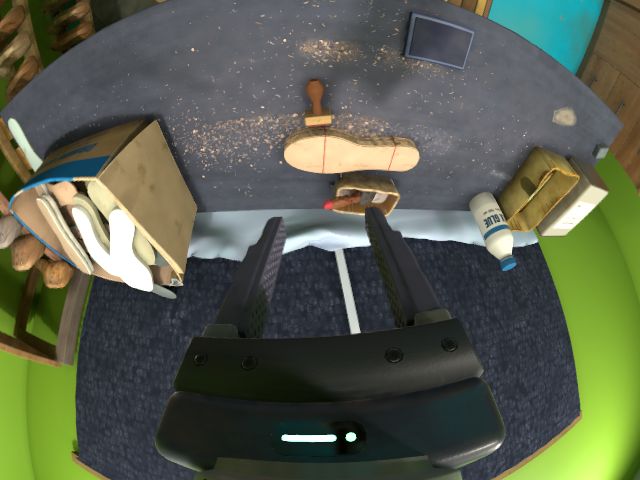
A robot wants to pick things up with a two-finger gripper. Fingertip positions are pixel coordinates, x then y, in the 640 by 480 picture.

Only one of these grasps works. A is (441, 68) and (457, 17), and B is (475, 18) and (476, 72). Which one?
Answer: A

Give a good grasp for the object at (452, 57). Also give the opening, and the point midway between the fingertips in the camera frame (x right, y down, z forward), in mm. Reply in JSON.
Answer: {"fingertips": [[433, 68], [446, 12]], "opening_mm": 90, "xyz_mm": [163, -270, 222]}

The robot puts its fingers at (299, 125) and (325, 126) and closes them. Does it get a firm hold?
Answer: No

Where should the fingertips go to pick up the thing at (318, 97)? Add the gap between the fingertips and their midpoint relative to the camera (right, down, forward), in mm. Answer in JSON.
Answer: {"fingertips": [[301, 98], [328, 100]], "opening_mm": 40, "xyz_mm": [-7, -202, 309]}

